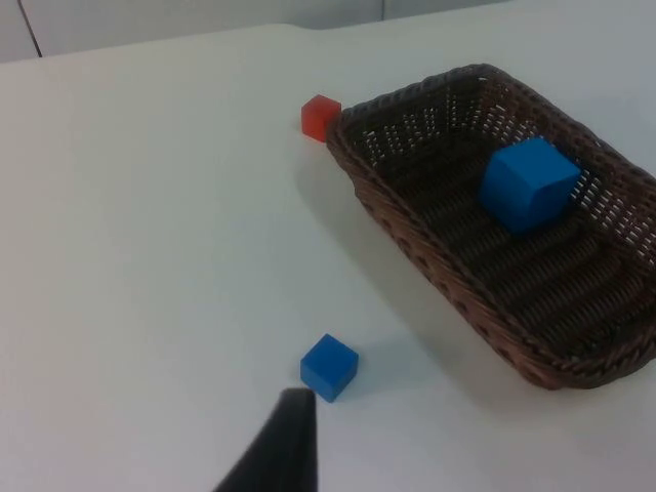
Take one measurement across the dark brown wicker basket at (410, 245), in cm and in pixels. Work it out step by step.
Real size ≈ 18.1 cm
Opposite edges: (429, 280), (588, 129)
Apparent size = sqrt((588 - 429)^2 + (280 - 129)^2) = 219 px
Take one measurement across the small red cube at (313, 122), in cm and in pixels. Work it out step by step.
Real size ≈ 4.1 cm
Opposite edges: (307, 137), (326, 97)
Apparent size = sqrt((326 - 307)^2 + (137 - 97)^2) = 44 px
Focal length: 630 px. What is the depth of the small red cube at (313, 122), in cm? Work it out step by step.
Depth = focal length * real size / apparent size = 630 * 4.1 / 44 = 58.7 cm
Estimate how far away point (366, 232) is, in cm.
52.8
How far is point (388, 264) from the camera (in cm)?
50.6
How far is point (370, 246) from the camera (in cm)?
51.9
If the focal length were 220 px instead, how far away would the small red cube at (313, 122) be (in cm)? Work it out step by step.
Depth = focal length * real size / apparent size = 220 * 4.1 / 44 = 20.5 cm
